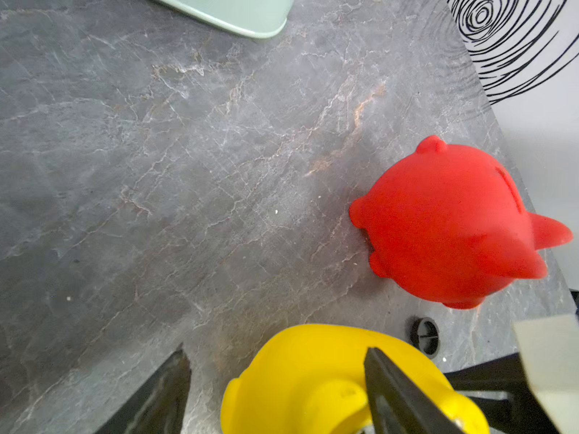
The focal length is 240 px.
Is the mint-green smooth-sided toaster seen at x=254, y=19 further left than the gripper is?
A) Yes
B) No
A

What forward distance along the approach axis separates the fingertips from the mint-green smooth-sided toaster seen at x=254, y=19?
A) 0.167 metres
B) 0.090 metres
A

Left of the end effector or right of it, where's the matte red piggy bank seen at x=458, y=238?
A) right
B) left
A

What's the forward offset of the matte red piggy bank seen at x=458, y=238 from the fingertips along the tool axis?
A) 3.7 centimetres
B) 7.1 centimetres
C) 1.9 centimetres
B

